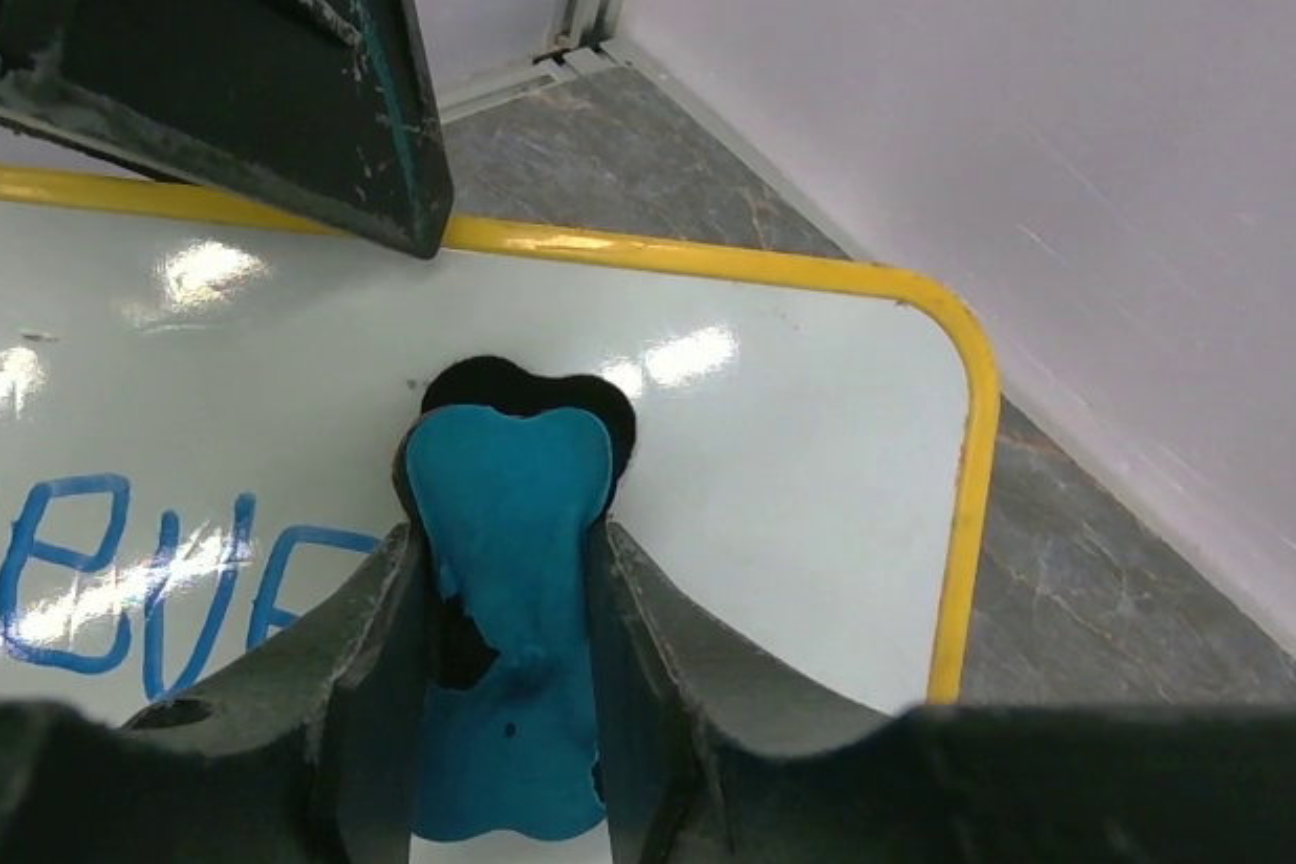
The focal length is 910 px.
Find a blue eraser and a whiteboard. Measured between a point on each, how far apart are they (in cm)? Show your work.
Blue eraser: pixel (508, 477), depth ≈ 13.6 cm
Whiteboard: pixel (63, 372), depth ≈ 15.1 cm
Difference in the image plane ≈ 7.7 cm
Depth difference = 15.1 - 13.6 = 1.5 cm
Distance = sqrt(difference in the image plane^2 + depth difference^2) = sqrt(7.7^2 + 1.5^2) = 7.8 cm
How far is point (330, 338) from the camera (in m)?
0.158
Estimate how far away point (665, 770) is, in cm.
6.8
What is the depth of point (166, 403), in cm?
15.4
